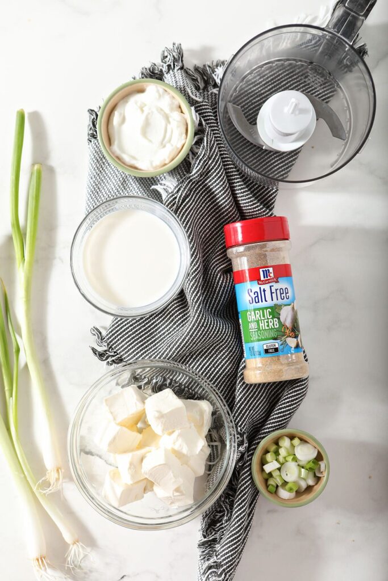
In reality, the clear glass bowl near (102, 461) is 14.5 centimeters wide.
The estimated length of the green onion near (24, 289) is 33.5 centimeters.
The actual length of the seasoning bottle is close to 13.4 centimeters.
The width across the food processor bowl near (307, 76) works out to 13.7 centimeters.
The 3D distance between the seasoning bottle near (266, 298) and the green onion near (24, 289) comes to 21.3 centimeters.
